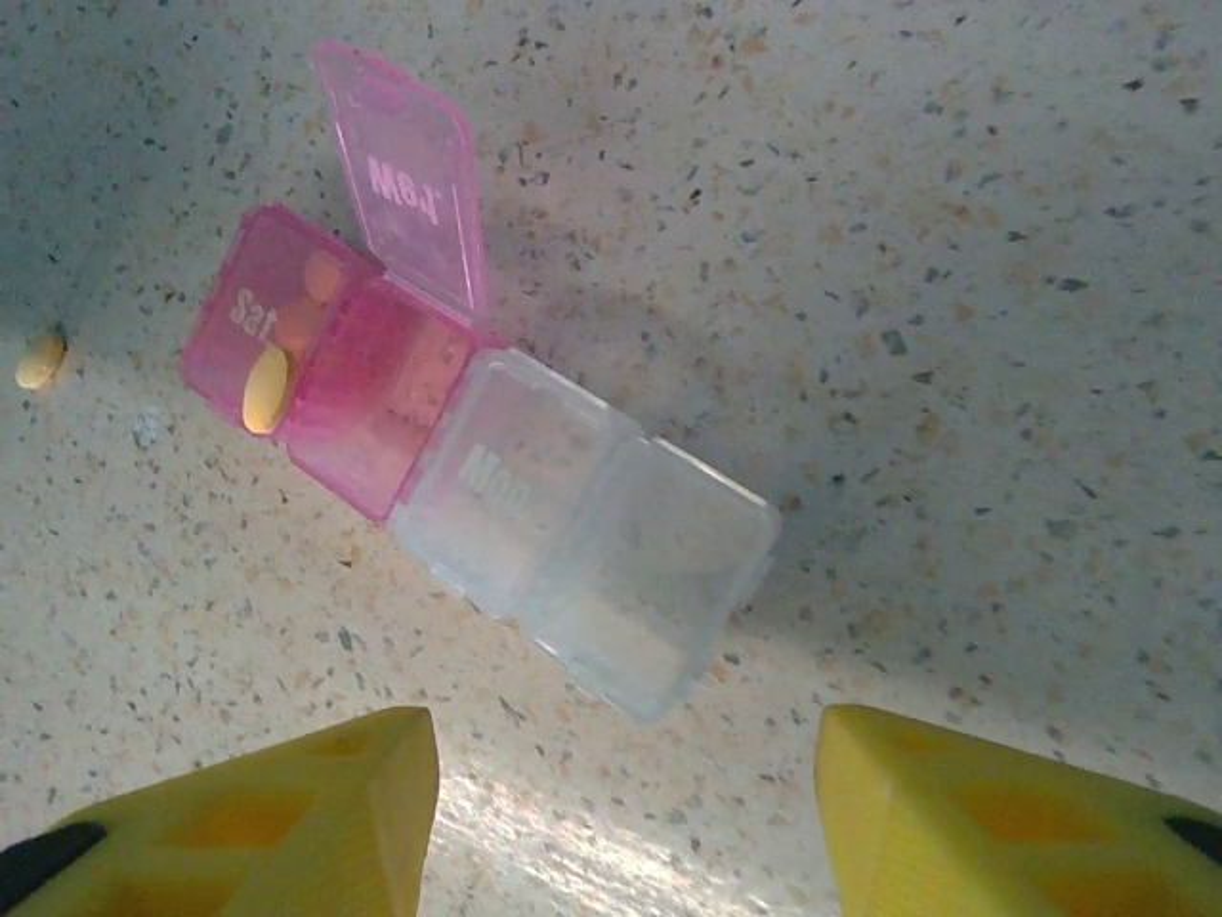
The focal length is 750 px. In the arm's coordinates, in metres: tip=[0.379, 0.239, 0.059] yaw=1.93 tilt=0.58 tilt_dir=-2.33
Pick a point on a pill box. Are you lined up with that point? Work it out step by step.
Pill box: at (579, 526)
Where the gripper would land: (668, 695)
Gap right in the image ≈ -0.013 m
Gap up in the image ≈ 0.026 m
Image right, in the arm's axes = (cos(yaw), sin(yaw)) = (cos(1.93), sin(1.93)) = (-0.352, 0.936)
Image up, in the arm's axes = (-sin(yaw), cos(yaw)) = (-0.936, -0.352)
Move = gap right × image right + gap up × image up = -0.013 × (-0.352, 0.936) + 0.026 × (-0.936, -0.352) = (-0.020, -0.021) m
Goal = tip + move = (0.379, 0.239) + (-0.020, -0.021) = (0.359, 0.218) m
Length of the move = √((-0.020)² + (-0.021)²) = 0.029 m
Lined up (within 0.02 m)? 0.029 ≥ 0.02, so no
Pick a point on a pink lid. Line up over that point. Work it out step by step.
Pink lid: at (426, 237)
Where the gripper would land: (668, 695)
Gap right in the image ≈ -0.036 m
Gap up in the image ≈ 0.073 m
Image right, in the arm's axes = (cos(yaw), sin(yaw)) = (cos(1.93), sin(1.93)) = (-0.352, 0.936)
Image up, in the arm's axes = (-sin(yaw), cos(yaw)) = (-0.936, -0.352)
Move = gap right × image right + gap up × image up = -0.036 × (-0.352, 0.936) + 0.073 × (-0.936, -0.352) = (-0.056, -0.059) m
Goal = tip + move = (0.379, 0.239) + (-0.056, -0.059) = (0.323, 0.180) m
Length of the move = √((-0.056)² + (-0.059)²) = 0.081 m
Lined up before the move (within 0.02 m)? 0.081 ≥ 0.02, so no
